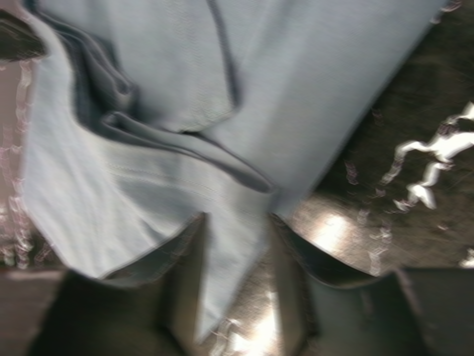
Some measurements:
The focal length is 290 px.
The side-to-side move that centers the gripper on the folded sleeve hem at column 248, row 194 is 0.006 m to the right.
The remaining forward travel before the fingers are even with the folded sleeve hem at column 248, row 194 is 0.010 m.
